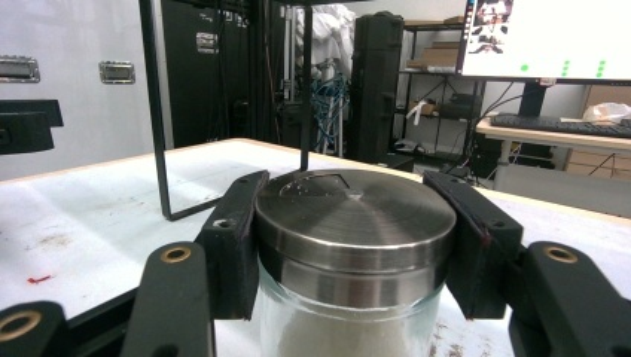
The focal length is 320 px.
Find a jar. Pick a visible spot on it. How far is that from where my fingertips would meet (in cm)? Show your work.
Where the fingertips would meet: pixel (341, 196), depth ≈ 11.2 cm
Jar: pixel (348, 304), depth ≈ 6.9 cm
Ahead = object depth - fingertip depth = 6.9 - 11.2 = -4.3 cm
Right of the fingertips ≈ -0.2 cm
Down from the fingertips ≈ 2.0 cm
Distance = √(ahead² + right² + down²) = √((-4.3)² + (-0.2)² + 2.0²) = 4.7 cm
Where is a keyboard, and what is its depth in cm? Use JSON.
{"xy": [506, 121], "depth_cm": 116.1}
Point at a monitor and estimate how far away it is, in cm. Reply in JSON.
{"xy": [537, 42], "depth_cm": 119.6}
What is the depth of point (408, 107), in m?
3.062
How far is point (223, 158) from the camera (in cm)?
48.6
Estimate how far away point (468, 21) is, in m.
1.321
